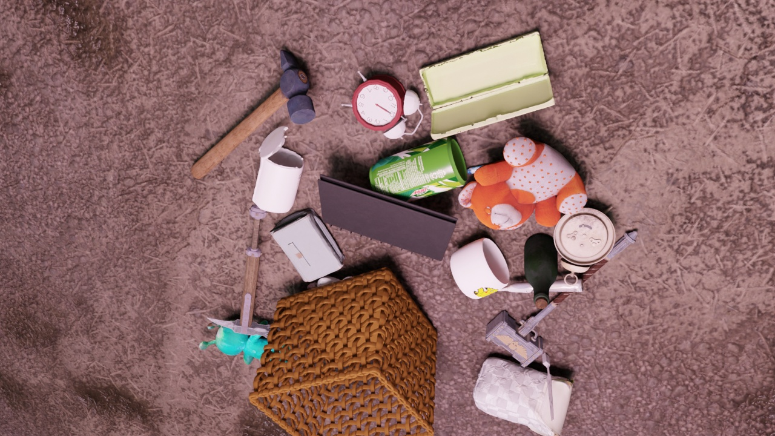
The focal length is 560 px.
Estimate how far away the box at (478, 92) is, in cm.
84.0
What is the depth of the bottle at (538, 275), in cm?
89.1
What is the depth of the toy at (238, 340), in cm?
120.0
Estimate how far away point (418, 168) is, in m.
0.872
